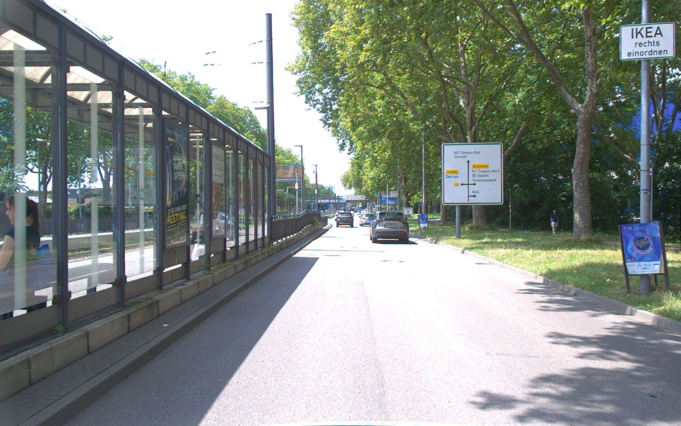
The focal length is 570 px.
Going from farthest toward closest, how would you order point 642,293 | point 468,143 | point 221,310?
1. point 468,143
2. point 642,293
3. point 221,310

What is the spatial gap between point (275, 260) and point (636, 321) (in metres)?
10.3

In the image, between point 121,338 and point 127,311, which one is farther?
point 127,311

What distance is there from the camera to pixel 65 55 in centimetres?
538

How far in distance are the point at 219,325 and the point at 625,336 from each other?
524 centimetres

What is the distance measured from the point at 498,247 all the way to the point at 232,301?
1386 centimetres

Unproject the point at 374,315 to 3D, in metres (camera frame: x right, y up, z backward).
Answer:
(0.42, -1.50, -8.55)

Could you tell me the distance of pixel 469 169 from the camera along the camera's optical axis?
102 feet

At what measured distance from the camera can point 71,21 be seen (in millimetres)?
5465

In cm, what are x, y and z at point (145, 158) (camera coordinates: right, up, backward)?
(-1099, 265, -3146)

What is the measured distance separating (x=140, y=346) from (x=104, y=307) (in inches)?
28.5

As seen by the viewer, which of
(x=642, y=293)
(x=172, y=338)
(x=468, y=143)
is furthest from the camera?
(x=468, y=143)

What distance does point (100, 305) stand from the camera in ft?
20.5

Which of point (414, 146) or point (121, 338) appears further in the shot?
point (414, 146)

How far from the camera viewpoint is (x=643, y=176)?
125 feet

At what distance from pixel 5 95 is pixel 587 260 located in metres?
13.2

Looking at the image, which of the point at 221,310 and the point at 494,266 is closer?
the point at 221,310

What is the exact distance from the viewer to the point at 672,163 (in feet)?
101

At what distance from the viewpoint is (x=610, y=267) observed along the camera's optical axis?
13101mm

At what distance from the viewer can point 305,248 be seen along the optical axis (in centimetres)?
2368

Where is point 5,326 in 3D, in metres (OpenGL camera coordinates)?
(-2.68, -0.87, -4.51)

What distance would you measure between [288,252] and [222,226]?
7882 mm

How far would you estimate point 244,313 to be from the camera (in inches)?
329
